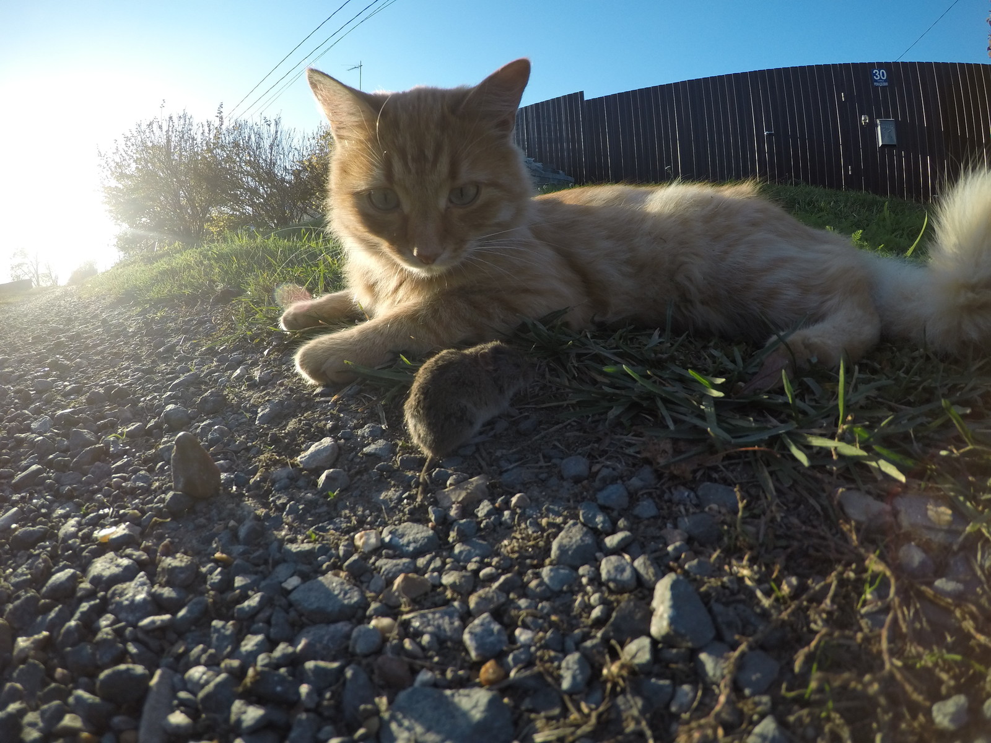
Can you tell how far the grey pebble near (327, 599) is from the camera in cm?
27.1 cm
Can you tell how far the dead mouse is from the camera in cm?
35.0 cm
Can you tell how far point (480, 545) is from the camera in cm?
29.0 cm
